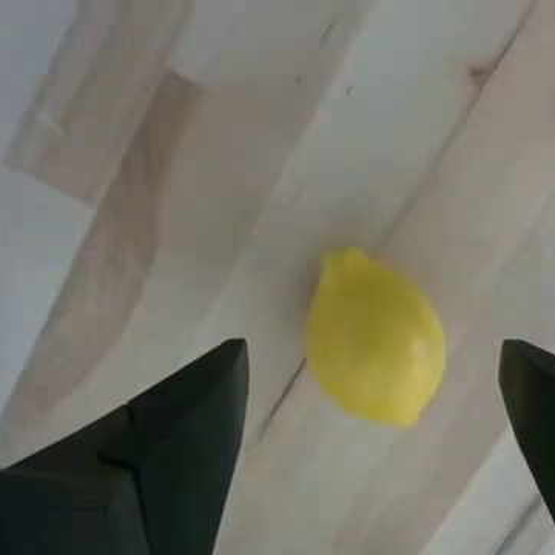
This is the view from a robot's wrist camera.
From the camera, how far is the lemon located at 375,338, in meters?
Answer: approximately 0.146 meters
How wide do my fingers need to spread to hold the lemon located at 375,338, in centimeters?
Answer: approximately 4.4 centimeters
